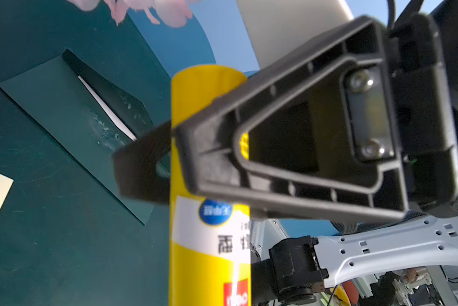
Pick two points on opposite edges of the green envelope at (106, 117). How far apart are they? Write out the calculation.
Real size ≈ 10.9 cm
Edges: (71, 154), (128, 94)
Size in pixels = √((128 − 71)² + (154 − 94)²) = 83 px
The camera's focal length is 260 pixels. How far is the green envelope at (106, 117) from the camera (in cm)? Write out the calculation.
Depth = focal length × real size ÷ size in pixels = 260 × 10.9 ÷ 83 = 34.1 cm
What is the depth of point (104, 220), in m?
0.303
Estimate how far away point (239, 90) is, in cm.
7.1
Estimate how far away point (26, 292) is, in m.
0.218
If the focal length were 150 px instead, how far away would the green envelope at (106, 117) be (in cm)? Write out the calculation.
Depth = focal length × real size ÷ size in pixels = 150 × 10.9 ÷ 83 = 19.7 cm
